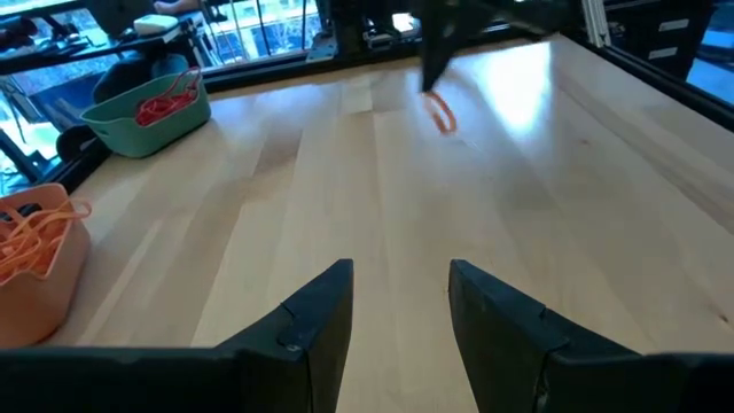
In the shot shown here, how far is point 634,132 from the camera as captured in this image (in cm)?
35.3

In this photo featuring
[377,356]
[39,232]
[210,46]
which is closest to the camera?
[377,356]

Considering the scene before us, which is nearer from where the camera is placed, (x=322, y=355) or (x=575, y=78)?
(x=322, y=355)

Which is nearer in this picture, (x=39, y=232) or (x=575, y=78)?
(x=39, y=232)

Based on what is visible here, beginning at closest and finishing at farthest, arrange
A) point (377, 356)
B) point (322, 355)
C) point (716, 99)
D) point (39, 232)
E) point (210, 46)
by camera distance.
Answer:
1. point (322, 355)
2. point (377, 356)
3. point (39, 232)
4. point (716, 99)
5. point (210, 46)

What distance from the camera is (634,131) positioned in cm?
35.4

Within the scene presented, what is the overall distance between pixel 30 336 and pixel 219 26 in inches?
39.51

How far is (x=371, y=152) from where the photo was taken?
404mm

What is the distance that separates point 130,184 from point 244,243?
8.72 inches

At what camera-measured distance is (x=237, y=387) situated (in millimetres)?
36

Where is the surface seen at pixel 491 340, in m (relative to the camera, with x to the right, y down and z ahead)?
(0.026, 0.027, 0.078)

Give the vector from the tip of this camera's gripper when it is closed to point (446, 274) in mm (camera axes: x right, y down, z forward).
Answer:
(43, 26, 149)

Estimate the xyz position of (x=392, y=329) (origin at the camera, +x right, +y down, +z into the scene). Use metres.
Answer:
(0.014, 0.075, 0.232)

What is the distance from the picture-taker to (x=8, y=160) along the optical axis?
242.2cm

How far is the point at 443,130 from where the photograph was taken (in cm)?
41.6

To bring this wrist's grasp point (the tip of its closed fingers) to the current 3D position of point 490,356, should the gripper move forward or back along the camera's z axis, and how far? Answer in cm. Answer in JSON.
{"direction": "back", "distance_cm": 3.1}

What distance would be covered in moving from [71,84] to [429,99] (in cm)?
286.5

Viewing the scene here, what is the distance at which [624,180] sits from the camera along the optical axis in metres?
0.304

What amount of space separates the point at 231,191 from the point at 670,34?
2.396 feet

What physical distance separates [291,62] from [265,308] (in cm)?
51.9

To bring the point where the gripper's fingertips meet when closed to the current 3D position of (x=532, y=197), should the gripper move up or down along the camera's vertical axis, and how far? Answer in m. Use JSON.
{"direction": "up", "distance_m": 0.029}

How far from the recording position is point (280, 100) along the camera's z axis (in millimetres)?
565

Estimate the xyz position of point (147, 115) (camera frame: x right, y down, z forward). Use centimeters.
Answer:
(-30.4, -13.0, 50.3)

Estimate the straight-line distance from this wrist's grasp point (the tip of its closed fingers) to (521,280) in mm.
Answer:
165

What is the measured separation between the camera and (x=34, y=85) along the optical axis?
2.419 m

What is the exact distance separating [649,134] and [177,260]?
44.5 centimetres

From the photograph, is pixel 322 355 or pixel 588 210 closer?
pixel 322 355
